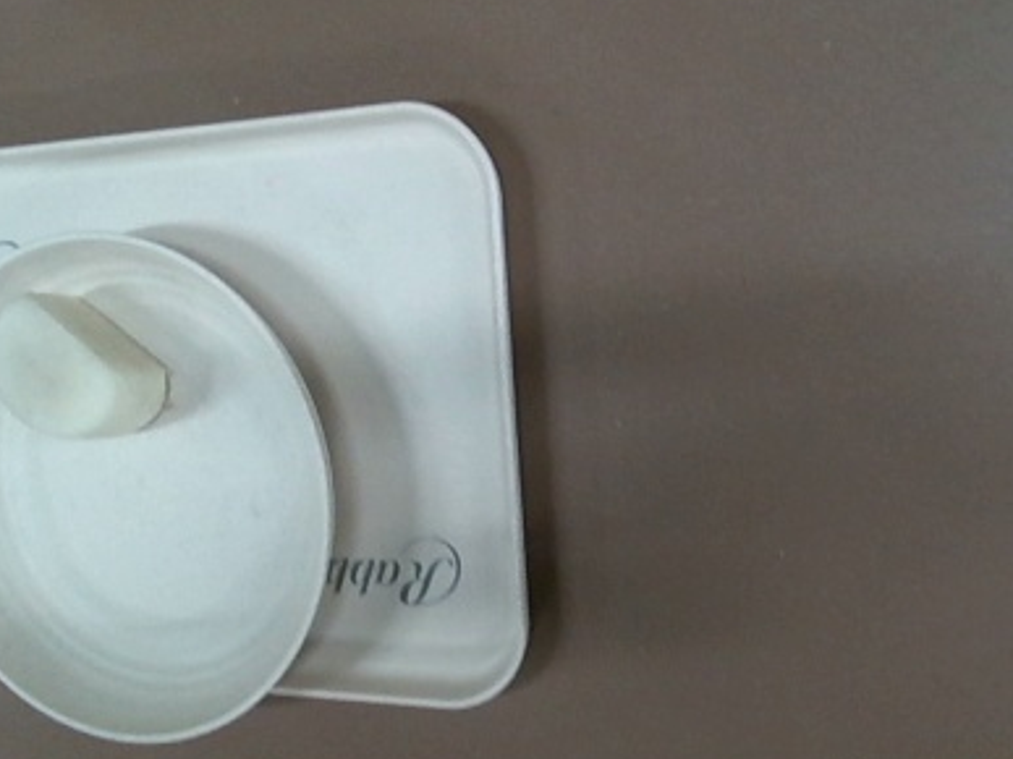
How wide is the bun where the fingers would close on it?
A. 1.4 centimetres B. 6.3 centimetres C. 3.0 centimetres D. 13.0 centimetres
=> B
camera to the bun distance pls
A. 60.6 centimetres B. 36.7 centimetres
=> B
